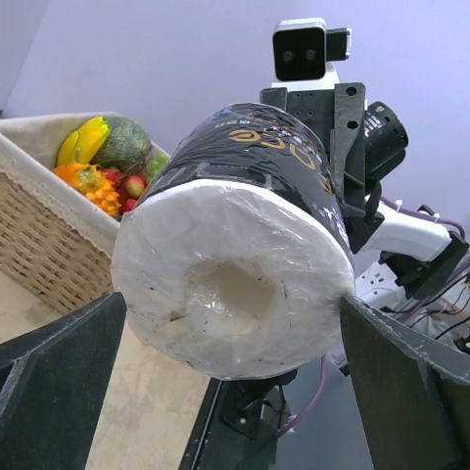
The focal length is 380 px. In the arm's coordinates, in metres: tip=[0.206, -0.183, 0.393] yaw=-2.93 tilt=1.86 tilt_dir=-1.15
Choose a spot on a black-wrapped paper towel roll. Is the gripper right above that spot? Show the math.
Black-wrapped paper towel roll: at (231, 271)
Spot straight below the gripper: (230, 301)
Offset right in the image: about -0.006 m
Offset up in the image: about 0.004 m
Image right, in the arm's axes = (cos(yaw), sin(yaw)) = (cos(-2.93), sin(-2.93)) = (-0.978, -0.210)
Image up, in the arm's axes = (-sin(yaw), cos(yaw)) = (0.210, -0.978)
Move = offset right * image right + offset up * image up = -0.006 * (-0.978, -0.210) + 0.004 * (0.210, -0.978) = (0.007, -0.003) m
New position = tip + move = (0.206, -0.183) + (0.007, -0.003) = (0.213, -0.186) m
Length of the move = sqrt(0.007^2 + (-0.003)^2) = 0.008 m
Lined up (within 0.02 m)? 0.008 < 0.02, so yes
